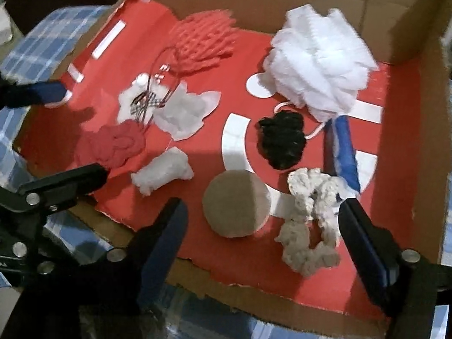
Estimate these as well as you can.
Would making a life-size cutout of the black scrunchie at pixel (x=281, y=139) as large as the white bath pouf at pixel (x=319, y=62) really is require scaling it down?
no

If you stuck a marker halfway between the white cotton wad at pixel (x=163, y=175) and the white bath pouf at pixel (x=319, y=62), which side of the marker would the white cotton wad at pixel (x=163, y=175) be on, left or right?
left

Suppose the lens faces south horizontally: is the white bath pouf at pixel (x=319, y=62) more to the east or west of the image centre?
west

